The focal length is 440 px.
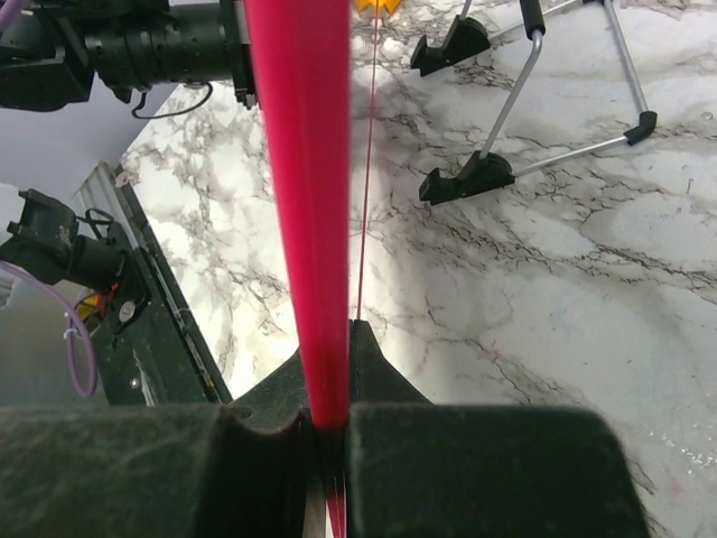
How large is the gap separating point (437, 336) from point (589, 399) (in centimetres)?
10.8

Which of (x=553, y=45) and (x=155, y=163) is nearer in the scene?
(x=553, y=45)

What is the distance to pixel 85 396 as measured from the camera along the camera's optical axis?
53.5 centimetres

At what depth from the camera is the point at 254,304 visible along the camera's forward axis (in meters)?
0.445

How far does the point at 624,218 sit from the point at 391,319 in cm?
18.0

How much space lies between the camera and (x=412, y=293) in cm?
35.4

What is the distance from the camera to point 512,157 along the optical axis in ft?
1.146

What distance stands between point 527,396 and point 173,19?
36.8 centimetres

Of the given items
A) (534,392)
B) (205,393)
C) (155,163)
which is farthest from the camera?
(155,163)

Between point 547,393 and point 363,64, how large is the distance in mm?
394

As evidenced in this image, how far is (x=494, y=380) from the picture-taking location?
29.6cm

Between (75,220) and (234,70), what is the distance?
0.346m

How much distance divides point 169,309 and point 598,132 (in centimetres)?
47.4

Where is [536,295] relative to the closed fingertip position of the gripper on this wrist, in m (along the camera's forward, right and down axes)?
(0.153, 0.126, -0.003)

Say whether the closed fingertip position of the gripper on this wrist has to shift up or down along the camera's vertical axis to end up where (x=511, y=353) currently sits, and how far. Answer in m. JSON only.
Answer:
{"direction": "down", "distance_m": 0.036}

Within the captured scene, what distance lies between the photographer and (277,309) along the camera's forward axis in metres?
0.426

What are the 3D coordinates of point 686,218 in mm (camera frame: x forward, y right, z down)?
(270, 202, -33)

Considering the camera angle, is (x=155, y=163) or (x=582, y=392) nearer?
(x=582, y=392)

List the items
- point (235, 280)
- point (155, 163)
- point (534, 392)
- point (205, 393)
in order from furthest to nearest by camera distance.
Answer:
point (155, 163) > point (235, 280) > point (205, 393) > point (534, 392)

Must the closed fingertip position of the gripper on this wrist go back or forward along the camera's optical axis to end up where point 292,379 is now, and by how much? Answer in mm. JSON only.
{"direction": "back", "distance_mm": 57}

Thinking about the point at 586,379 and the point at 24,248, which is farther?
the point at 24,248

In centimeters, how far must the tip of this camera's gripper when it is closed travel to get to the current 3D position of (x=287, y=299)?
28.2

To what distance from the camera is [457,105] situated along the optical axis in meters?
0.399

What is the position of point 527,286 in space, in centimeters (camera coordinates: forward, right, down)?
(30.7, 11.6, 1.0)

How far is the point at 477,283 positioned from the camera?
1.076 feet

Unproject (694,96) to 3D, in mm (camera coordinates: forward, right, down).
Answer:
(293, 224, -118)

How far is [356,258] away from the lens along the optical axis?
39.7 cm
